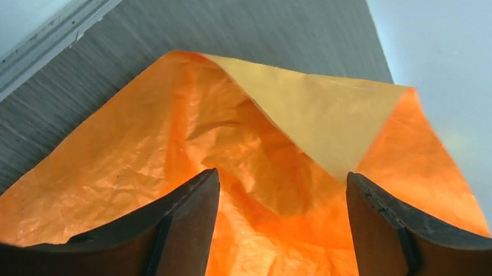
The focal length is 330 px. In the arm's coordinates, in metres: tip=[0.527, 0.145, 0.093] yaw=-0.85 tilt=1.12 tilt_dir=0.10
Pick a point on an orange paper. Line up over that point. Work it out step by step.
Orange paper: at (195, 118)
Spot straight below the gripper: (201, 165)
Offset right in the picture ≈ -0.003 m
Offset up in the picture ≈ 0.027 m
Picture right, in the arm's axes = (cos(yaw), sin(yaw)) = (cos(-0.85), sin(-0.85)) = (0.660, -0.751)
Picture up, in the arm's axes = (-sin(yaw), cos(yaw)) = (0.751, 0.660)
Move = offset right × picture right + offset up × picture up = -0.003 × (0.660, -0.751) + 0.027 × (0.751, 0.660) = (0.018, 0.020) m
New position = tip + move = (0.527, 0.145) + (0.018, 0.020) = (0.545, 0.165) m
Distance to move = √(0.018² + 0.020²) = 0.027 m
Lined up before moving (within 0.02 m)? 0.027 ≥ 0.02, so no
